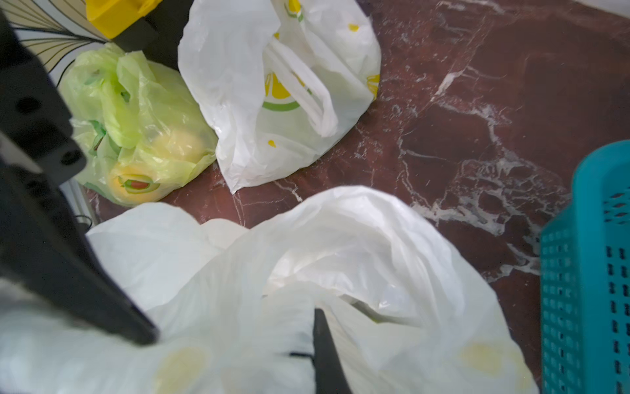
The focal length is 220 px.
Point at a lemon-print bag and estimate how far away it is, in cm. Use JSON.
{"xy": [281, 62], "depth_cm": 20.7}
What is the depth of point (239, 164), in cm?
24.2
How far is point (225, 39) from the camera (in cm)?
18.9
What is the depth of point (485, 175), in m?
0.254
